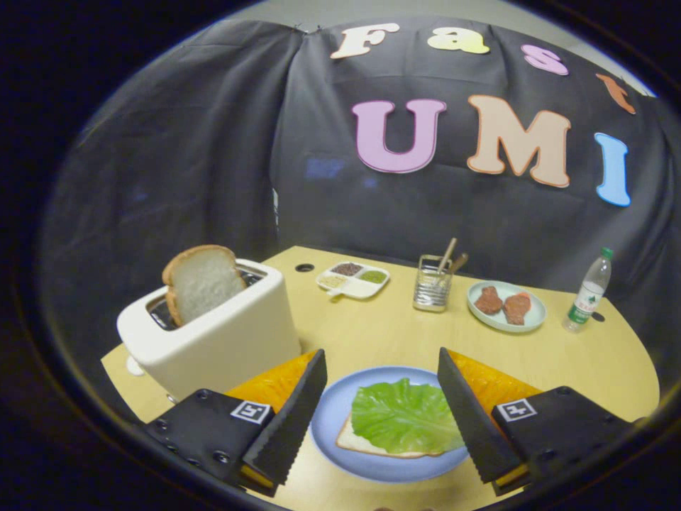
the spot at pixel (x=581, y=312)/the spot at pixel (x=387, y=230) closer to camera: The spot at pixel (x=581, y=312).
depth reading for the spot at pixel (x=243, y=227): 822mm.
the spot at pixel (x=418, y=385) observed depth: 265mm.
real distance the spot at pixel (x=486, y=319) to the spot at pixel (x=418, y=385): 232mm.
